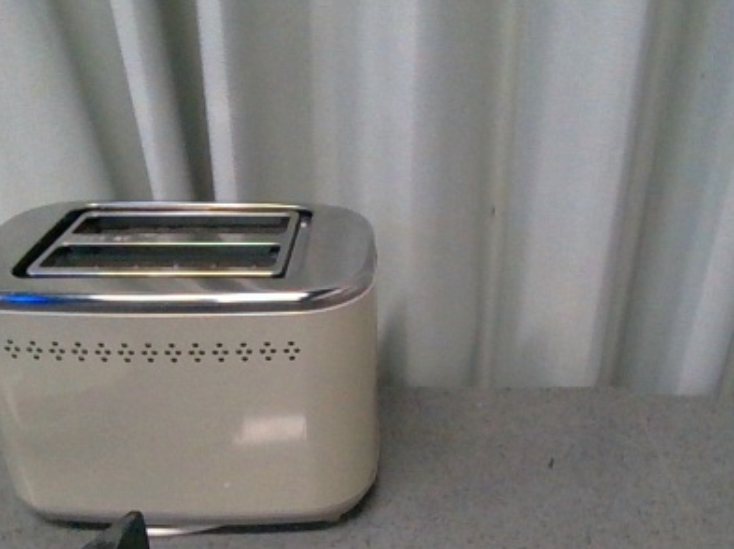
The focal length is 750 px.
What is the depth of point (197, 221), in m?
0.508
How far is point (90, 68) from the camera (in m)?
0.557
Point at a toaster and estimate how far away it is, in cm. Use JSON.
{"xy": [176, 355], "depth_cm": 42.1}
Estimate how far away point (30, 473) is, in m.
0.477
